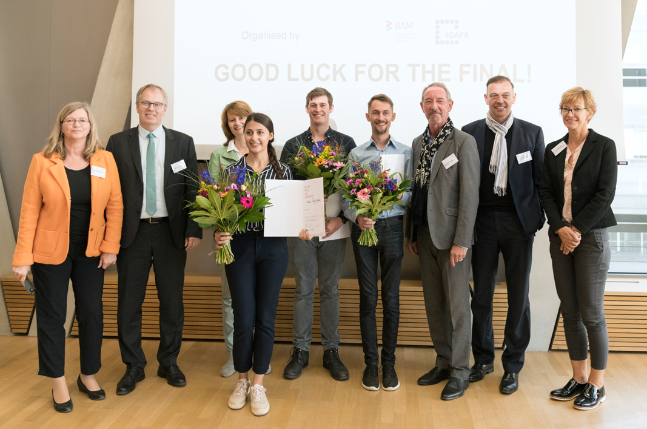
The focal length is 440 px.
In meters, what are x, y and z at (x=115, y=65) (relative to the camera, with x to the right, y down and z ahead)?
(-1.98, -1.42, 4.14)

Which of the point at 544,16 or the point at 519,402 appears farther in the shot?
the point at 544,16

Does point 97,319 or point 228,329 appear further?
point 228,329

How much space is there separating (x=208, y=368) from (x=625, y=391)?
2.94 metres

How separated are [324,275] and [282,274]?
64cm

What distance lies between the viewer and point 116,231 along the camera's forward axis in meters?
2.77

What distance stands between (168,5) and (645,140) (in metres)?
4.68

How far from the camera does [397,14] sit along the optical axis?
3.77 metres

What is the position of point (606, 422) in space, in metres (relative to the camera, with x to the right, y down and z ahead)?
(1.64, 1.20, 2.53)

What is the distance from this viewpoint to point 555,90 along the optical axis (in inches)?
146

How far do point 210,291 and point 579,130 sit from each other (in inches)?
122

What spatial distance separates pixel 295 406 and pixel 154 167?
5.91ft

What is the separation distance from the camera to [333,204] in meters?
2.95

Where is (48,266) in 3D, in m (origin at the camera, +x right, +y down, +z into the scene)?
(-1.63, 0.31, 2.59)

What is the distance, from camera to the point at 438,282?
3012 mm

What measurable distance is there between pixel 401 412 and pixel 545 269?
199cm

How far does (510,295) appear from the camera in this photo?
9.82 ft

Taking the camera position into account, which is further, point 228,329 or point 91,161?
point 228,329

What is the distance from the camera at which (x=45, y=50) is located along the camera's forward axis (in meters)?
4.33

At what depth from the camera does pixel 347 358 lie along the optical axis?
3.51 m

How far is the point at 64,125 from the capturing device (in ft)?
8.54
